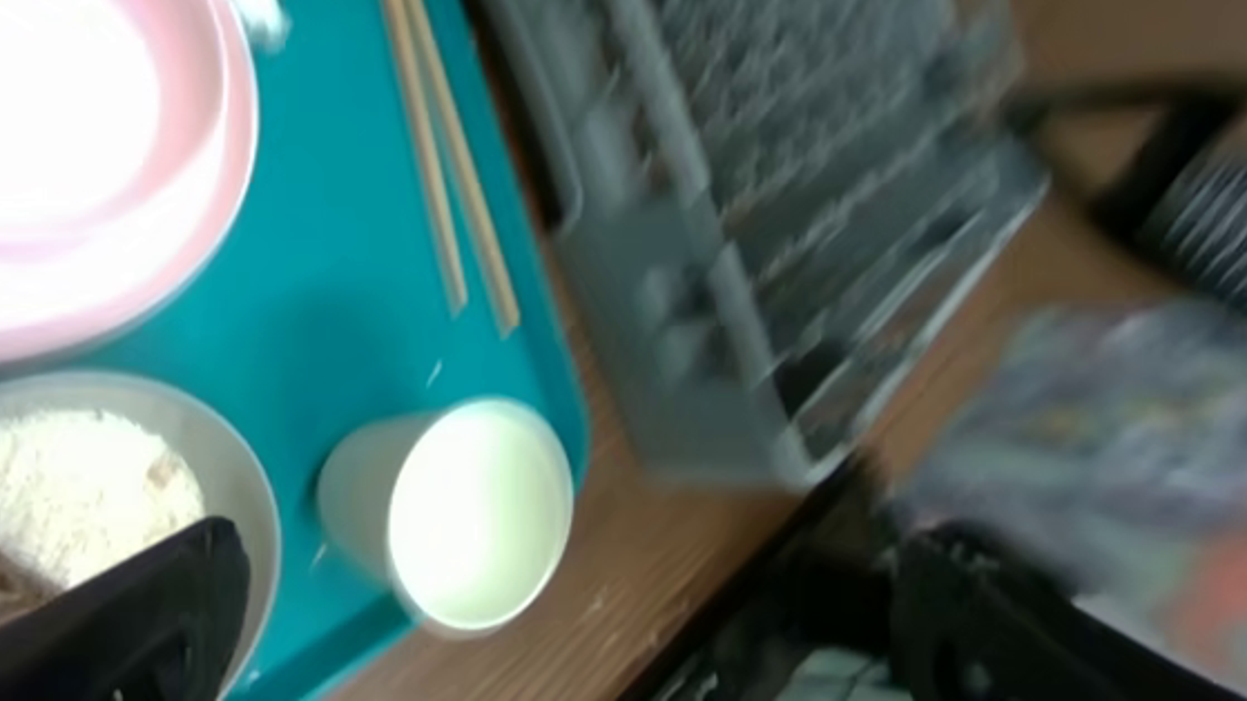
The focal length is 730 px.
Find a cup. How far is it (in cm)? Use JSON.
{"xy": [445, 485], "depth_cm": 25.9}
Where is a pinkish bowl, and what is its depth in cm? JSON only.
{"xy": [43, 77], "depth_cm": 24.3}
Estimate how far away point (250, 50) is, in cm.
30.0
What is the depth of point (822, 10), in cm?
57.3
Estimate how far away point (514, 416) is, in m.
0.268
